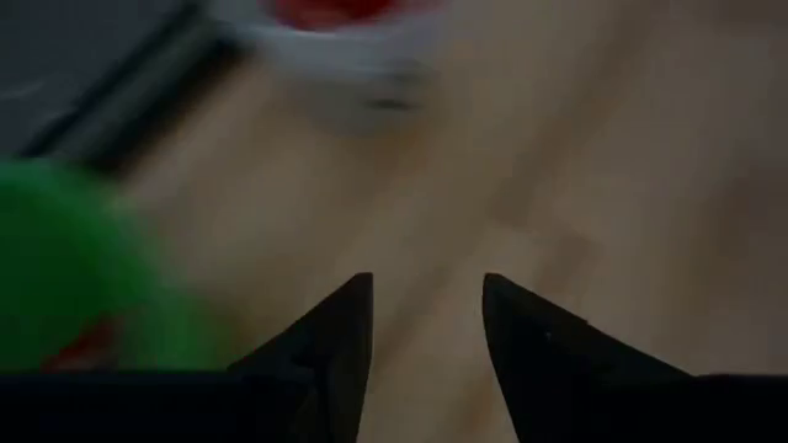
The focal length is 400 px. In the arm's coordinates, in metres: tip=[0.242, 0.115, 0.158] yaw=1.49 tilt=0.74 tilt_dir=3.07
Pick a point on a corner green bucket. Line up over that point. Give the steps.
Corner green bucket: pixel (94, 313)
Going straight down, the gripper lands at: (415, 349)
Error right in the image ~ -0.189 m
Error up in the image ~ 0.017 m
Image right, in the arm's axes = (cos(yaw), sin(yaw)) = (cos(1.49), sin(1.49)) = (0.081, 0.997)
Image up, in the arm's axes = (-sin(yaw), cos(yaw)) = (-0.997, 0.081)
Move = error right * image right + error up * image up = -0.189 * (0.081, 0.997) + 0.017 * (-0.997, 0.081) = (-0.032, -0.187) m
Target = tip + move = (0.242, 0.115) + (-0.032, -0.187) = (0.210, -0.072) m
Length of the move = sqrt((-0.032)**2 + (-0.187)**2) = 0.190 m
Lined up already (within 0.02 m)? 0.190 >= 0.02, so no
